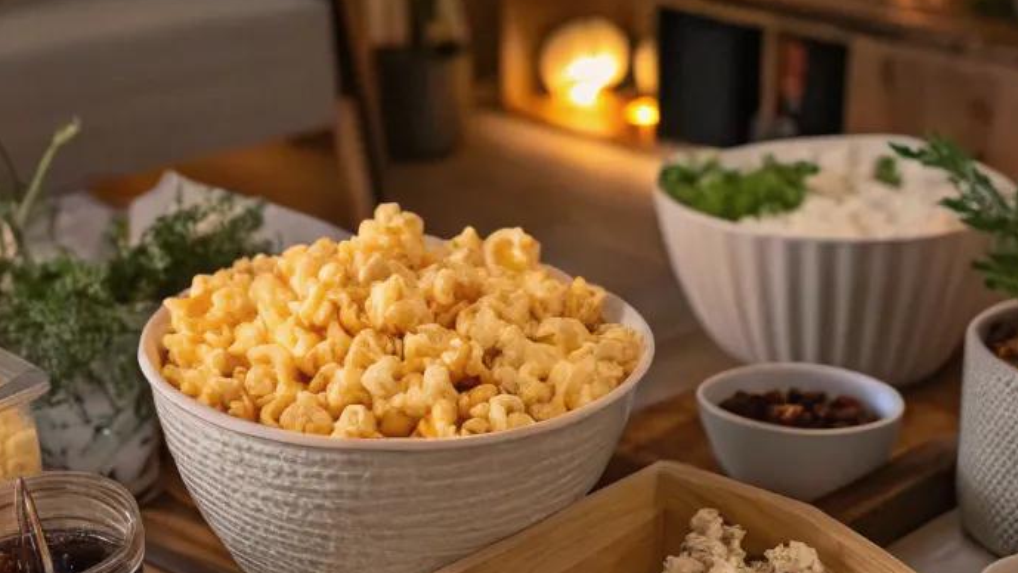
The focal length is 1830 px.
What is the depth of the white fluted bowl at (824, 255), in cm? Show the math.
Edge pixels: (665, 253), (976, 253)
Real size ≈ 25.7 cm
Size in pixels = 976 − 665 = 311 px
Depth = focal length × real size / size in pixels = 1830 × 25.7 / 311 = 151.2 cm
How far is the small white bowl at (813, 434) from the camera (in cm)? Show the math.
Edge pixels: (698, 417), (903, 417)
Real size ≈ 15.1 cm
Size in pixels = 903 − 698 = 205 px
Depth = focal length × real size / size in pixels = 1830 × 15.1 / 205 = 134.8 cm
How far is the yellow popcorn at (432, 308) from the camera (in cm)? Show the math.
Edge pixels: (157, 338), (643, 338)
Real size ≈ 30.1 cm
Size in pixels = 643 − 157 = 486 px
Depth = focal length × real size / size in pixels = 1830 × 30.1 / 486 = 113.3 cm
